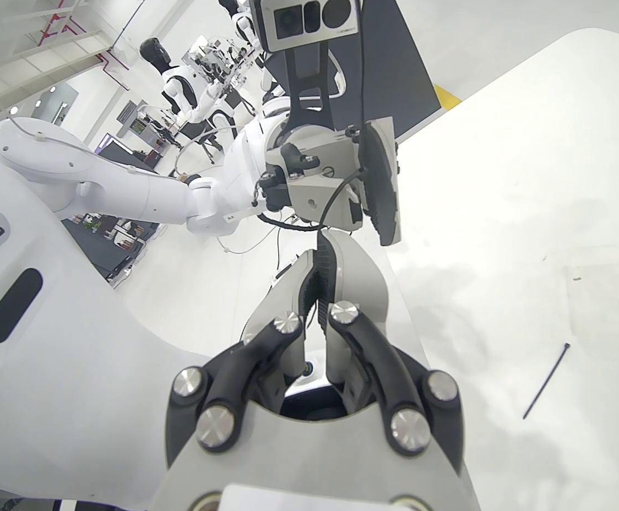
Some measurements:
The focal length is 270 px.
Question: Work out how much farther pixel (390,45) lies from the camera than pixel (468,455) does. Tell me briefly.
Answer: 97.0 centimeters behind.

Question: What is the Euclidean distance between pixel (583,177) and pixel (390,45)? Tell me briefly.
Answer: About 129.4 centimeters, straight-line.

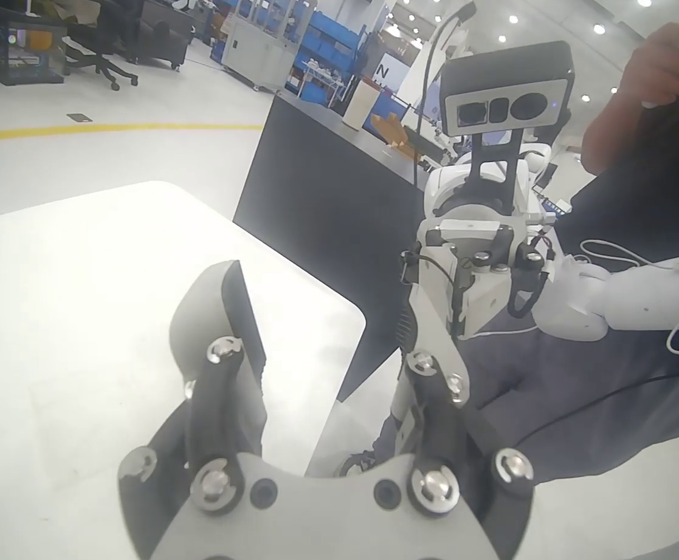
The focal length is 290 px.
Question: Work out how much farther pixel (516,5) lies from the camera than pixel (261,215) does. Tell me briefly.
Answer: 417.6 centimeters behind.

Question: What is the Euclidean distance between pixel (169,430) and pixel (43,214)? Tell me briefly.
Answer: About 59.8 centimeters, straight-line.

